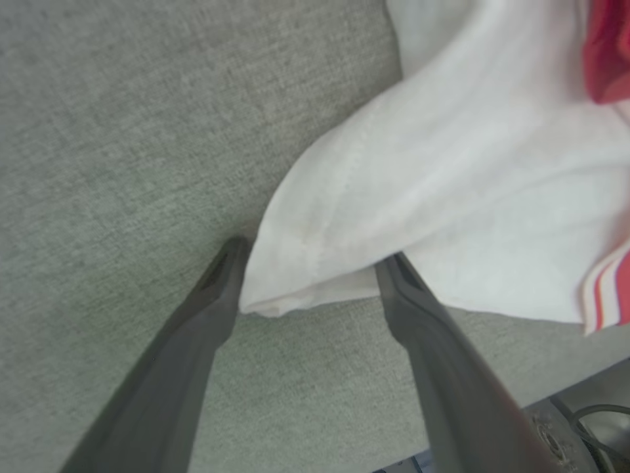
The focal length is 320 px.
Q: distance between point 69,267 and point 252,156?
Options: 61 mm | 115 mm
61 mm
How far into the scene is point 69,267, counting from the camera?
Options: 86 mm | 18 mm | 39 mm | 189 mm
86 mm
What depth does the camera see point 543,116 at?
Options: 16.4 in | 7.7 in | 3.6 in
3.6 in
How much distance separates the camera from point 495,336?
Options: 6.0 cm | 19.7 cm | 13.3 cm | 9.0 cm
13.3 cm
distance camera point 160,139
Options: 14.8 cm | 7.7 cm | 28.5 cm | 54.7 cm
7.7 cm
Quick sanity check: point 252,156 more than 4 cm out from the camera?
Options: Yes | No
Yes
